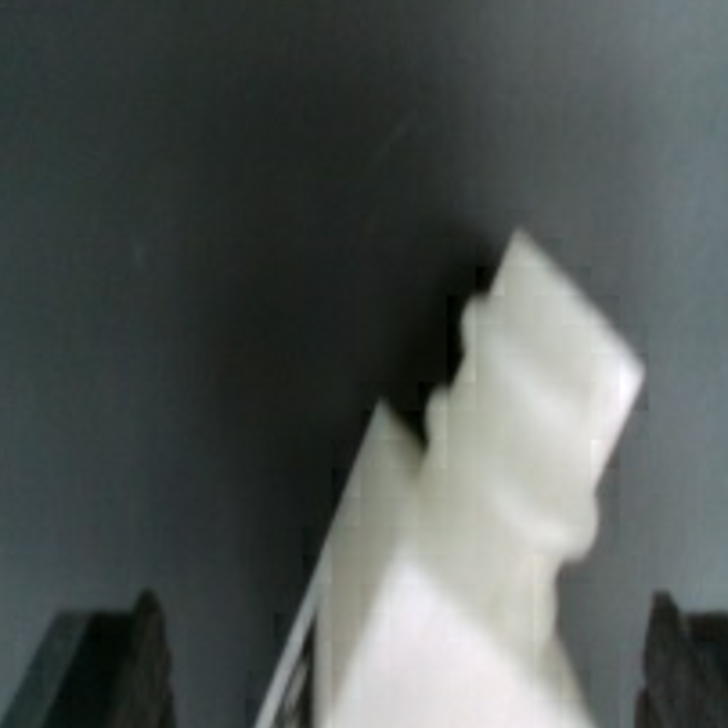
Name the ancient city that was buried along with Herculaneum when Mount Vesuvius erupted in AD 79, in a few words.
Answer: Pompeii, in Roman Italy
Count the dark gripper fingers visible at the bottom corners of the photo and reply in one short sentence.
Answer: There are two dark gripper fingers.
How far away does the point at (607,214) sit from the point where this was shot? (in cm)
Answer: ~9.3 cm
Along the viewing direction, how far away is the leg at (463,527)? (in cm)
Answer: ~7.3 cm
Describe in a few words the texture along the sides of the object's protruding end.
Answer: Rounded, screw-like ridges
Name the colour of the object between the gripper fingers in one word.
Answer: White
